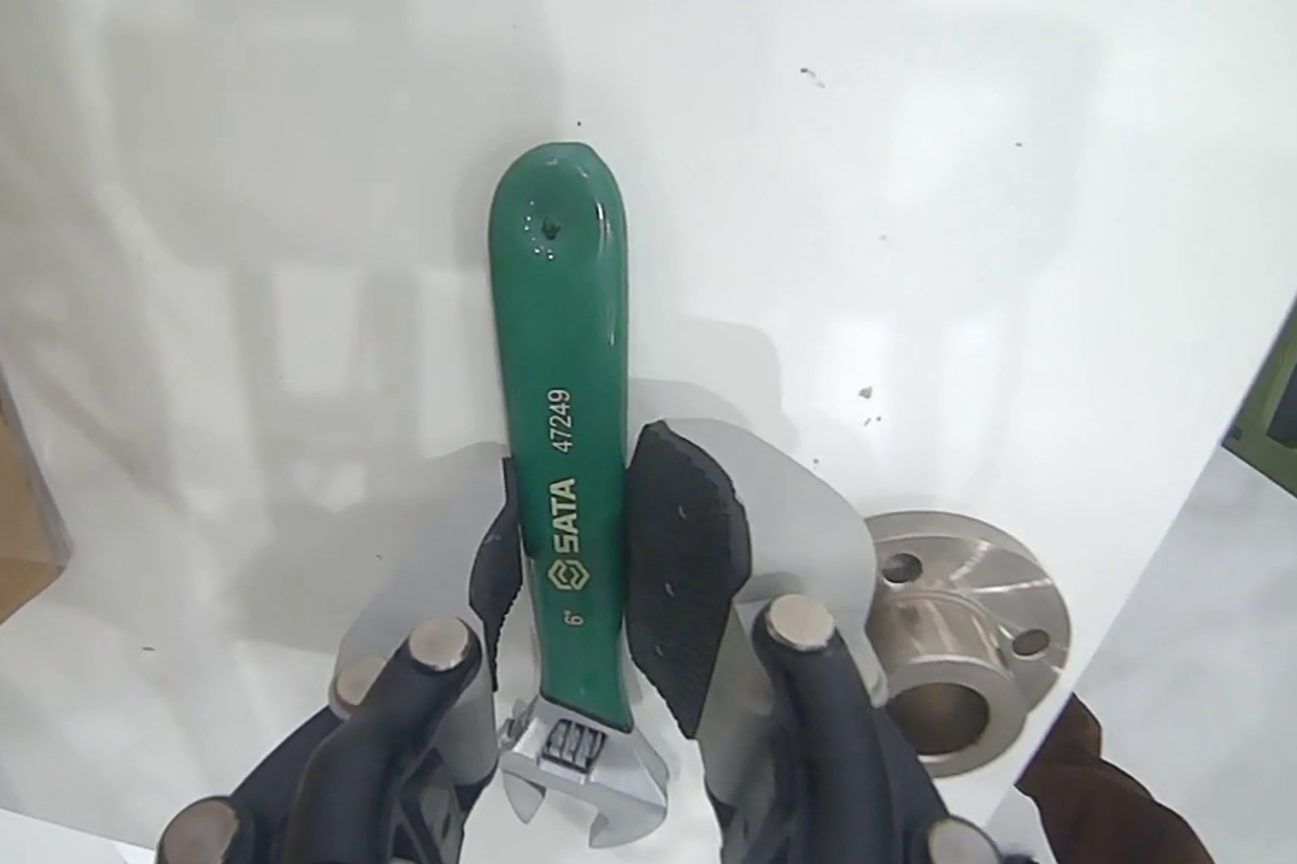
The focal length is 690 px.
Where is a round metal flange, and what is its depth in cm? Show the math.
Location: (967, 617)
Edge pixels: (967, 519), (971, 770)
Size in the image = √((971 - 967)² + (770 - 519)²) = 251 px
True size ≈ 4.4 cm
Depth = focal length × true size / size in the image = 690 × 4.4 / 251 = 12.1 cm
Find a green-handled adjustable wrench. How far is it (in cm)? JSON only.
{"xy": [556, 206], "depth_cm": 9.7}
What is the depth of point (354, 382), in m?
0.125
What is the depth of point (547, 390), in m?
0.108
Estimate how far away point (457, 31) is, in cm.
9.5
